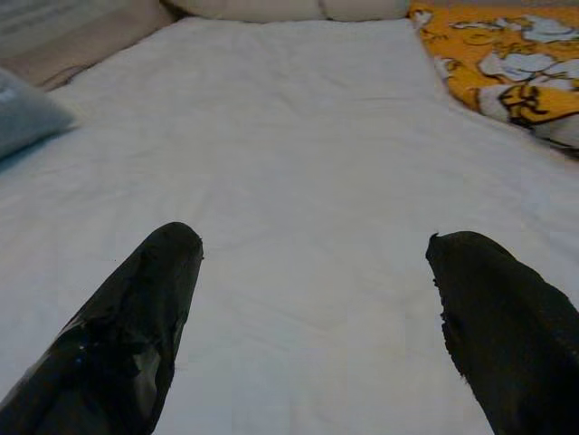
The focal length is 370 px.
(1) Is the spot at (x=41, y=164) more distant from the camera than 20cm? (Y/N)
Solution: Y
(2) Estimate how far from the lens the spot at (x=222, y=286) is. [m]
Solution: Looks like 0.323m.
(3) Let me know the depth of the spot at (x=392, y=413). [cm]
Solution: Estimated at 24.4cm.
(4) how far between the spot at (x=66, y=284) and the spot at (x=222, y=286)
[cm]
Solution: About 13.9cm, straight-line.
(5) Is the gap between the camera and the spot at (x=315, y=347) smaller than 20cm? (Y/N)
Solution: N
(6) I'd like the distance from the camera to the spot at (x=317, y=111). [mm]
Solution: 572mm.
